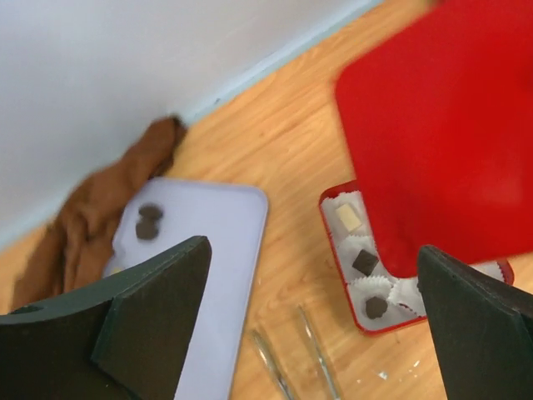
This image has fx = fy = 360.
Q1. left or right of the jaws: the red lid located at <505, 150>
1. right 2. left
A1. 1.

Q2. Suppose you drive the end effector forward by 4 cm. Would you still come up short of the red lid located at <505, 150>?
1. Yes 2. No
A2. 1.

